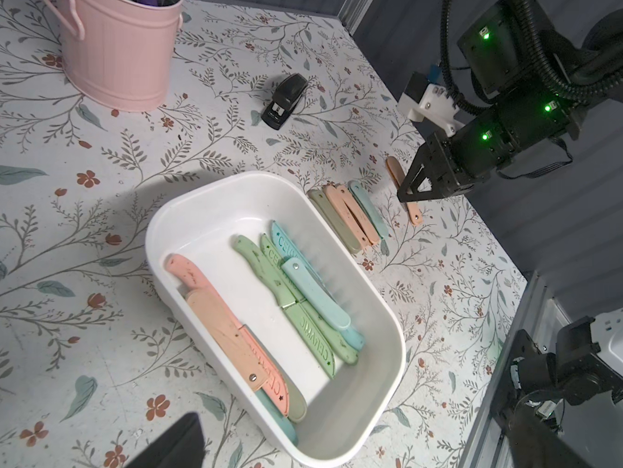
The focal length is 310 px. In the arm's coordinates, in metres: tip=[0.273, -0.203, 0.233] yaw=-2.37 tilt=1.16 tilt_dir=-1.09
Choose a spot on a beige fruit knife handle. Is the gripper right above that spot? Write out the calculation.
Beige fruit knife handle: at (332, 194)
Spot straight below the gripper: (202, 458)
Error right in the picture ≈ 0.093 m
Error up in the picture ≈ 0.303 m
Picture right, in the arm's axes = (cos(yaw), sin(yaw)) = (cos(-2.37), sin(-2.37)) = (-0.717, -0.697)
Picture up, in the arm's axes = (-sin(yaw), cos(yaw)) = (0.697, -0.717)
Move = error right × picture right + error up × picture up = 0.093 × (-0.717, -0.697) + 0.303 × (0.697, -0.717) = (0.145, -0.282) m
New position = tip + move = (0.273, -0.203) + (0.145, -0.282) = (0.418, -0.485) m
Distance to move = √(0.145² + (-0.282)²) = 0.317 m
Lined up (within 0.02 m)? 0.317 ≥ 0.02, so no
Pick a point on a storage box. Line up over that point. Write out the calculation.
Storage box: at (236, 206)
Spot straight below the gripper: (202, 458)
Error right in the picture ≈ -0.028 m (measured parallel to the ground, though from here the point appears right of the landing spot)
Error up in the picture ≈ 0.210 m
Picture right, in the arm's axes = (cos(yaw), sin(yaw)) = (cos(-2.37), sin(-2.37)) = (-0.717, -0.697)
Picture up, in the arm's axes = (-sin(yaw), cos(yaw)) = (0.697, -0.717)
Move = error right × picture right + error up × picture up = -0.028 × (-0.717, -0.697) + 0.210 × (0.697, -0.717) = (0.166, -0.131) m
New position = tip + move = (0.273, -0.203) + (0.166, -0.131) = (0.439, -0.334) m
Distance to move = √(0.166² + (-0.131)²) = 0.211 m
Lined up before moving (within 0.02 m)? 0.211 ≥ 0.02, so no
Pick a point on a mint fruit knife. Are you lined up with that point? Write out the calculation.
Mint fruit knife: at (267, 274)
Spot straight below the gripper: (202, 458)
Error right in the picture ≈ 0.020 m
Error up in the picture ≈ 0.156 m
Picture right, in the arm's axes = (cos(yaw), sin(yaw)) = (cos(-2.37), sin(-2.37)) = (-0.717, -0.697)
Picture up, in the arm's axes = (-sin(yaw), cos(yaw)) = (0.697, -0.717)
Move = error right × picture right + error up × picture up = 0.020 × (-0.717, -0.697) + 0.156 × (0.697, -0.717) = (0.094, -0.126) m
New position = tip + move = (0.273, -0.203) + (0.094, -0.126) = (0.367, -0.329) m
Distance to move = √(0.094² + (-0.126)²) = 0.157 m
Lined up (within 0.02 m)? 0.157 ≥ 0.02, so no
